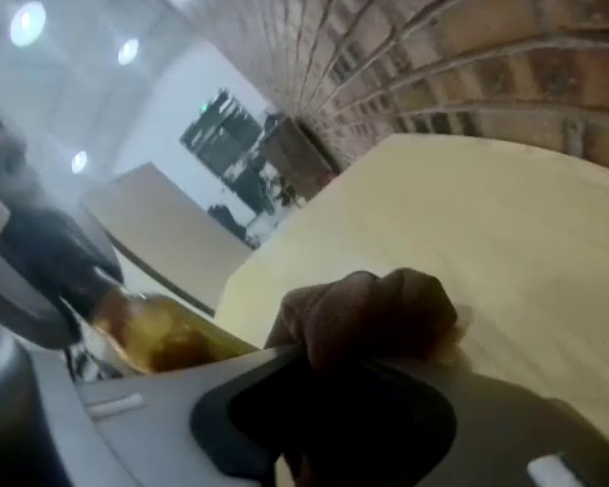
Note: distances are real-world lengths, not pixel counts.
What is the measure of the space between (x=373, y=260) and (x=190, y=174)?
5916 millimetres

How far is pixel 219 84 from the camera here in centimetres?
385.2

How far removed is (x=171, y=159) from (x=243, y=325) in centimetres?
599.9

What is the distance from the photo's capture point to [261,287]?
14.28 inches

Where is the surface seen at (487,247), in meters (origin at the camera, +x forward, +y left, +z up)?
(0.110, -0.137, -0.002)

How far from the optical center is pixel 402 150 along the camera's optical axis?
0.31 meters

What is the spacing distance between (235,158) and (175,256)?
4.18 m

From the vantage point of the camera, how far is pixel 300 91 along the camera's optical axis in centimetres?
89.9

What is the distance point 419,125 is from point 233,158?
5.40 meters

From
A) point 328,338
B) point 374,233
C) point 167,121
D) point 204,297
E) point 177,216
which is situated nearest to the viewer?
point 328,338

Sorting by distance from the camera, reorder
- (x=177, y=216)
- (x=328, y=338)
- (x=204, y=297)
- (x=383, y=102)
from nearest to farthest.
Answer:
(x=328, y=338) < (x=383, y=102) < (x=204, y=297) < (x=177, y=216)

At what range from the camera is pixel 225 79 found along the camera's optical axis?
380.5 centimetres

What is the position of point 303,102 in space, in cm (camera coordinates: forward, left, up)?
(101.0, 2.1, 83.4)

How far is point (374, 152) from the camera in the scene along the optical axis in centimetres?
40.7

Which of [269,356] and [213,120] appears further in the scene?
[213,120]

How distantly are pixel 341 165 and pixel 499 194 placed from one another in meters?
1.69

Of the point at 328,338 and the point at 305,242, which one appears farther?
the point at 305,242

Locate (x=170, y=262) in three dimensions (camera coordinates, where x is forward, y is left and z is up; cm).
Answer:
(140.1, 106.5, -14.6)

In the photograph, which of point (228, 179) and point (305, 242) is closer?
point (305, 242)

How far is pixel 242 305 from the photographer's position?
37.7cm

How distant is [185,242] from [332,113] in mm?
1551

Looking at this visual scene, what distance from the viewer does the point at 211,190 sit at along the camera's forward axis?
509.3cm

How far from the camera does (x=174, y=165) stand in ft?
15.20
